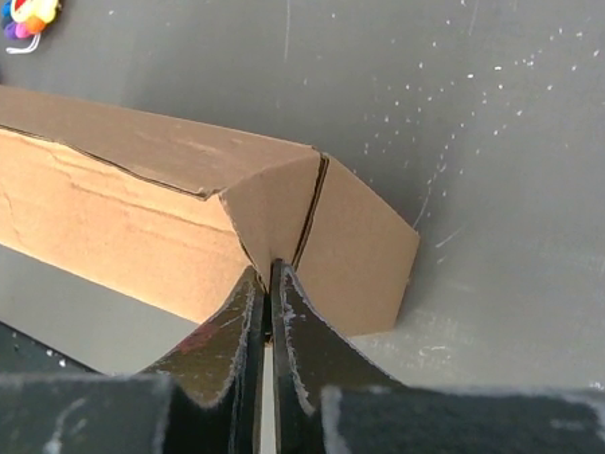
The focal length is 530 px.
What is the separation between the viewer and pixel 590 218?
0.288m

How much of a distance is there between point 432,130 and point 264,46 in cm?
13.6

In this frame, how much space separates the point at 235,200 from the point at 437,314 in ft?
0.692

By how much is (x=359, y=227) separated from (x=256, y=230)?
0.080 metres

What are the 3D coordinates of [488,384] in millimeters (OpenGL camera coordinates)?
(106, -90, -306)

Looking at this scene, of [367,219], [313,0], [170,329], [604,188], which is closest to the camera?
[367,219]

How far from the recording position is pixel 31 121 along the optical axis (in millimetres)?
201

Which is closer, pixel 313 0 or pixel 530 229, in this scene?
pixel 530 229

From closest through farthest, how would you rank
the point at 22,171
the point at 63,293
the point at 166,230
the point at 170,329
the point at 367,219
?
the point at 166,230 → the point at 22,171 → the point at 367,219 → the point at 170,329 → the point at 63,293

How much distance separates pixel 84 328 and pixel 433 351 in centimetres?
27.5

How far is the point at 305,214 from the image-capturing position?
6.76 inches

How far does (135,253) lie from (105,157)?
0.106 ft

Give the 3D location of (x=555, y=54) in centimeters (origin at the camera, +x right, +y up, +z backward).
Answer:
(14.4, 9.8, -29.8)

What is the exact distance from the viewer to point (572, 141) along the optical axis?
0.293 metres

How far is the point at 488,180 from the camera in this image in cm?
30.9

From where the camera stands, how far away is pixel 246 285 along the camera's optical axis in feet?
0.412

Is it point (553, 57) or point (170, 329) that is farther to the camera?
point (170, 329)

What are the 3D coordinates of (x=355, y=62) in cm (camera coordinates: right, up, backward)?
(3.5, 10.8, -34.3)

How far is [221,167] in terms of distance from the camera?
154 millimetres

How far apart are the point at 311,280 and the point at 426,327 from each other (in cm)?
15.5

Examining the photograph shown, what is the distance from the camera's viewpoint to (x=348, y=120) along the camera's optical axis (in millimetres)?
344

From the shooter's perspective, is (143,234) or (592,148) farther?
(592,148)

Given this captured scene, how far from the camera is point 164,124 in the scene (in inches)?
7.80
